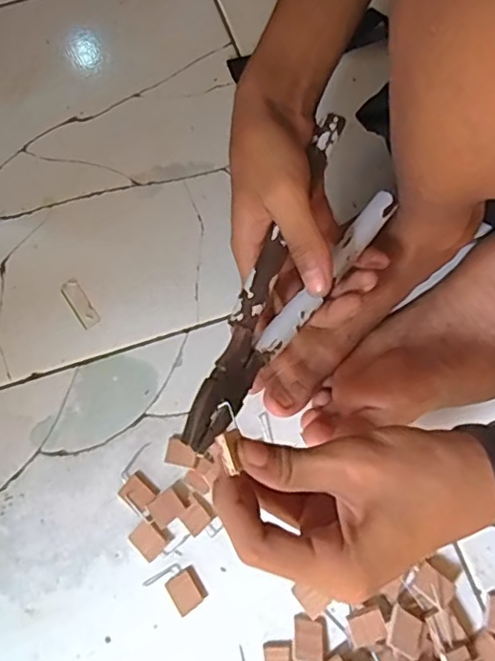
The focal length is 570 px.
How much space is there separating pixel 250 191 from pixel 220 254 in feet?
0.551

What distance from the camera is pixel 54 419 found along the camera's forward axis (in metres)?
0.468

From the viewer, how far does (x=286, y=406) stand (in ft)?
1.535

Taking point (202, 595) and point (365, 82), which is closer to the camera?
point (202, 595)

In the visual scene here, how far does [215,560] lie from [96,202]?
0.309 metres

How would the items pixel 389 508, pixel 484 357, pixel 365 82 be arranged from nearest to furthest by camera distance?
pixel 389 508, pixel 484 357, pixel 365 82

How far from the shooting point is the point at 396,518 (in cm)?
30.3

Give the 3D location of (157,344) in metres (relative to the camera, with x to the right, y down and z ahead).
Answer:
(-0.079, 0.010, 0.490)

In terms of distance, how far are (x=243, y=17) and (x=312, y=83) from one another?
282 mm

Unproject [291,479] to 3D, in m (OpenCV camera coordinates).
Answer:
(0.020, 0.073, 0.321)

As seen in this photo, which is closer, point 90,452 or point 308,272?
point 308,272

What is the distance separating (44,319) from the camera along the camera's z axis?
48.2 centimetres

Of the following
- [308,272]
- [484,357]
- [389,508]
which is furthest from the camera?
[484,357]

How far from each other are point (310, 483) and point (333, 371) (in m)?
0.163

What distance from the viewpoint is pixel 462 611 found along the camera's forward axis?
482mm

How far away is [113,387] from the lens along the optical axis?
1.572 feet

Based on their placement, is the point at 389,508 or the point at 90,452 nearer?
the point at 389,508

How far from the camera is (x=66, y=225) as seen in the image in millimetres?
500

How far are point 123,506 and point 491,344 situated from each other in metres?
0.299

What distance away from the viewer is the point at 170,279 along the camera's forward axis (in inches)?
19.69

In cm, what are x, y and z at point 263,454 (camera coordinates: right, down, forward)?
(0.5, 6.1, 31.9)

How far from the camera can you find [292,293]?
37.8cm

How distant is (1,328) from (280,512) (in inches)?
11.04
